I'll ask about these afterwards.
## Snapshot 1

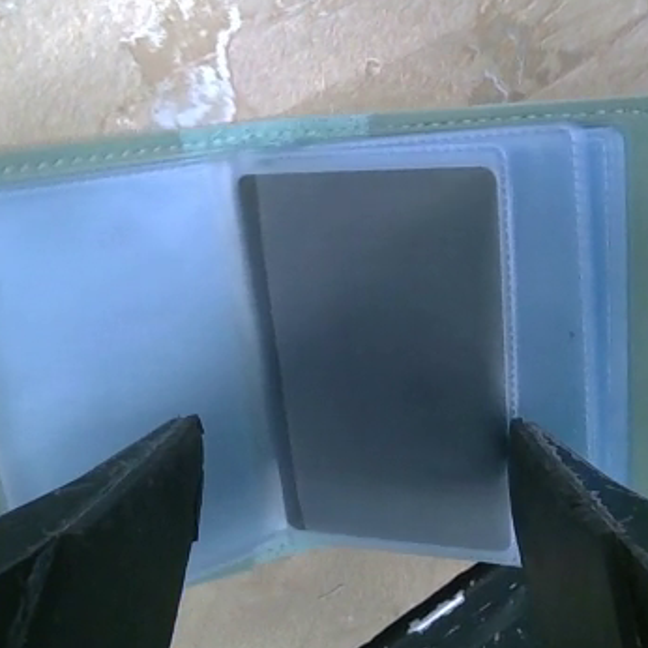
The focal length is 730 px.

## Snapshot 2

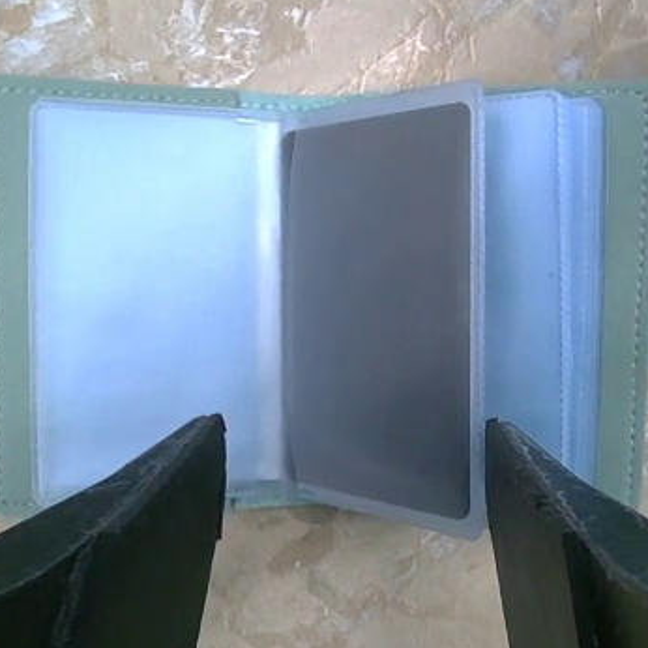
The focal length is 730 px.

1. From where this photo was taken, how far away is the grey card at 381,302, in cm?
Around 15.8 cm.
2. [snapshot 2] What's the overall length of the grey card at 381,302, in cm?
Somewhere around 9.1 cm.
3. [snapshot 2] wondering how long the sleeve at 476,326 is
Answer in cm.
It's about 8.9 cm long.
